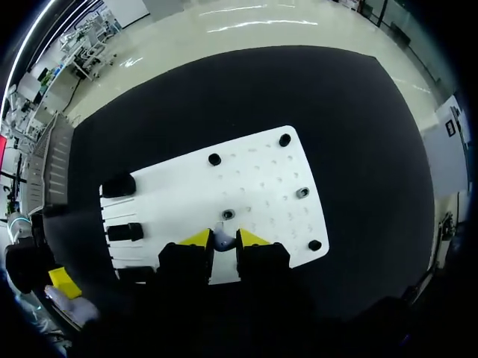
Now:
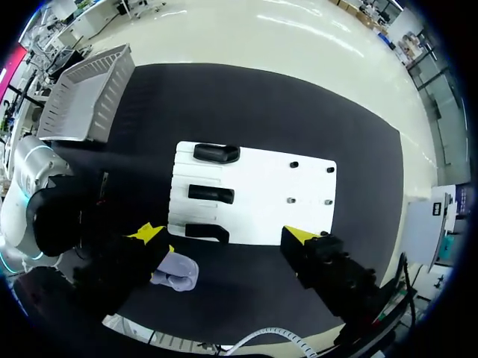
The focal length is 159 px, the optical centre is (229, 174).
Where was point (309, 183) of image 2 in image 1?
[251, 176]
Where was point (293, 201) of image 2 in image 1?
[230, 214]
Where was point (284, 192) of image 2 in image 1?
[213, 205]
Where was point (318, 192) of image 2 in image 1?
[274, 183]
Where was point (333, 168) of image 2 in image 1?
[288, 136]
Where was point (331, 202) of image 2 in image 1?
[308, 190]
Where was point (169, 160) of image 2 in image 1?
[99, 207]
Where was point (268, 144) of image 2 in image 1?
[176, 148]
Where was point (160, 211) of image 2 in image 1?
[107, 258]
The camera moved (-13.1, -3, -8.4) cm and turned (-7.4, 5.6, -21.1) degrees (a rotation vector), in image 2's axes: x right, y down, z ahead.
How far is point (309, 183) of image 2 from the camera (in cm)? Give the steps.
Match in image 1: (251, 176)
Lens distortion: too large to triangulate
Depth by eye ≈ 25.2 cm
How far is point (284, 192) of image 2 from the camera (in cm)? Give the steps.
Match in image 1: (213, 205)
Lens distortion: small
Corrected for the turn = (213, 205) rotated by (7.4, -5.6, 21.1) degrees = (191, 174)
Disparity in x = 191 - 284 = -93 px
Pixels from centre = 191 - 229 = -38 px
Depth = (focal length × move right - pixels from centre × move ahead) / disparity = (159 × (-13.1) - (-38) × (-8.4)) / (-93) = (-2082.9 - 319.2) / (-93) = -2402.1 / (-93) = 25.8 cm
